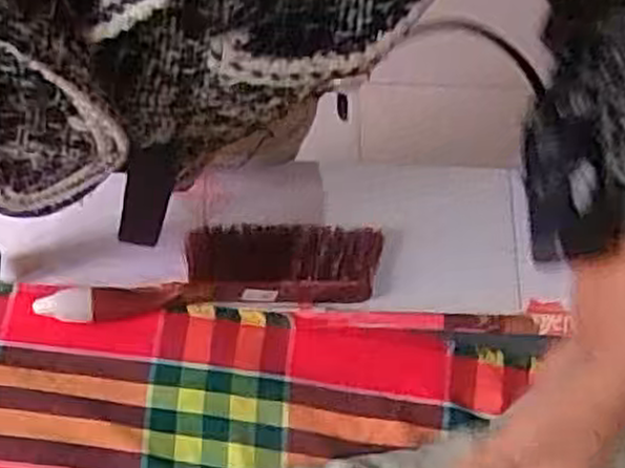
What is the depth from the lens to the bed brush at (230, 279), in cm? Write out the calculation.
Edges: (33, 301), (376, 274)
Actual size across the view ≈ 31.5 cm
Size in the image = √((376 − 33)² + (301 − 274)²) = 344 px
Focal length ≈ 790 px
Depth = focal length × actual size ÷ size in the image = 790 × 31.5 ÷ 344 = 72.3 cm
